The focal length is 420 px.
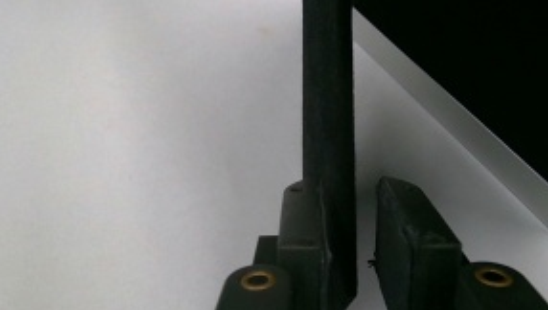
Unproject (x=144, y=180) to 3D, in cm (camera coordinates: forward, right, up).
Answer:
(17.7, -5.3, -1.1)

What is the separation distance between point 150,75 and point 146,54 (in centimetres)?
1.5

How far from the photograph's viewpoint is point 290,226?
3.12 inches

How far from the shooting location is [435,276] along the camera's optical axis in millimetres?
69

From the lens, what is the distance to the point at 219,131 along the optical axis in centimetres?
18.5

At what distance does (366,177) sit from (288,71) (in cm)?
6.6

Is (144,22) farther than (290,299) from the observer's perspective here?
Yes

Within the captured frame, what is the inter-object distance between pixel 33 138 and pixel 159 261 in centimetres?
9.2

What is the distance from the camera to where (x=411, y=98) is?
178 millimetres

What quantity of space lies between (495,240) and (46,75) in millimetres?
219

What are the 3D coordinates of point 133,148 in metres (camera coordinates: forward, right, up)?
(0.188, -0.061, 0.003)

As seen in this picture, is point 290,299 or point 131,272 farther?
point 131,272

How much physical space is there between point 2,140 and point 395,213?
191 mm

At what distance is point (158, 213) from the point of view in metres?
0.168

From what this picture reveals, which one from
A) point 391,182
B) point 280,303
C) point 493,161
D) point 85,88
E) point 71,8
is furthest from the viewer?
point 71,8

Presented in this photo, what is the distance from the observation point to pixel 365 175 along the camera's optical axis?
0.162 metres

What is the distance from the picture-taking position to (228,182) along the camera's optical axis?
17.0 centimetres

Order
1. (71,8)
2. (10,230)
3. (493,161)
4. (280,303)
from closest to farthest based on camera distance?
(280,303) → (493,161) → (10,230) → (71,8)

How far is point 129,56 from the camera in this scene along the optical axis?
219 millimetres

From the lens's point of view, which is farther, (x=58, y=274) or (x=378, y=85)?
(x=378, y=85)

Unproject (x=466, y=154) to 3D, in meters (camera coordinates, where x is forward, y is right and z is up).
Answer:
(0.160, 0.077, 0.001)

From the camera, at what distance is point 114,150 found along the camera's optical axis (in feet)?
0.620

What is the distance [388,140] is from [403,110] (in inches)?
0.68
